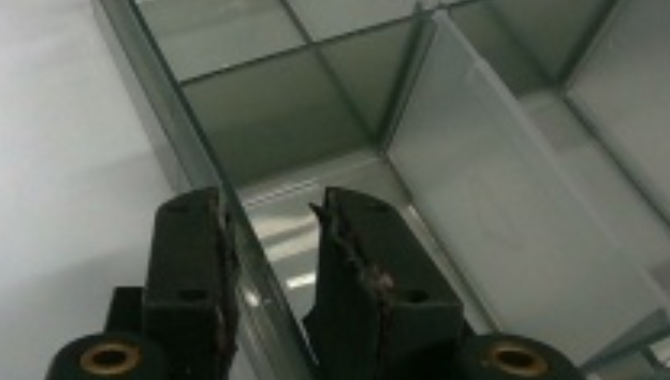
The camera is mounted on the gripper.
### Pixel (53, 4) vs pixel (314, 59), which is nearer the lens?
pixel (314, 59)

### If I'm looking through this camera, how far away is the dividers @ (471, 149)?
about 0.132 metres

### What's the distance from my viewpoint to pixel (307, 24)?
about 0.173 metres

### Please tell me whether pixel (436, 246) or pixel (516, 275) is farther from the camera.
pixel (436, 246)

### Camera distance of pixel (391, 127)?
about 0.151 metres

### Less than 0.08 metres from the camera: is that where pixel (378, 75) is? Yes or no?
no

